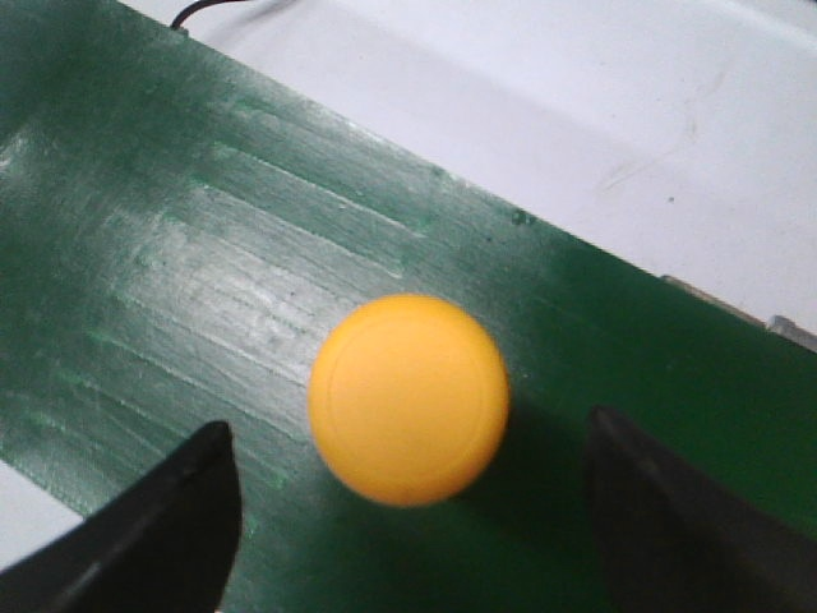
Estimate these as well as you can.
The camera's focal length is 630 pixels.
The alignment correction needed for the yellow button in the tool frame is 0.1 inches to the left and 0.5 inches up.
